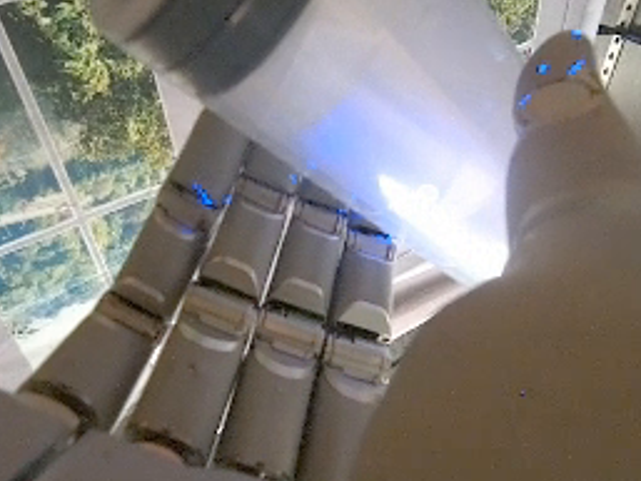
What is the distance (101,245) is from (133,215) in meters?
0.047

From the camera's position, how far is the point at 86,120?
1.824 ft

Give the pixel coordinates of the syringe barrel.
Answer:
(337, 43)

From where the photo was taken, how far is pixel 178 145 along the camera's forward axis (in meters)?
0.617

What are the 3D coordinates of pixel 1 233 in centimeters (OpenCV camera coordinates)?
(-31.5, -0.4, 55.9)

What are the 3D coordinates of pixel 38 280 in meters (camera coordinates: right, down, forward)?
(-0.304, 0.043, 0.603)

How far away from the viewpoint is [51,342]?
64.5 cm

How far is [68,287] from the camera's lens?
24.56 inches

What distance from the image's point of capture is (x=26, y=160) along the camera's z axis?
1.783 feet

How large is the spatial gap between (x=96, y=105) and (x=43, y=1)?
0.088 m

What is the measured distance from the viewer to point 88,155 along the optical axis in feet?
1.877

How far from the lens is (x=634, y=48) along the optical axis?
1.848 metres

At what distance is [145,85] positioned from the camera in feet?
1.878
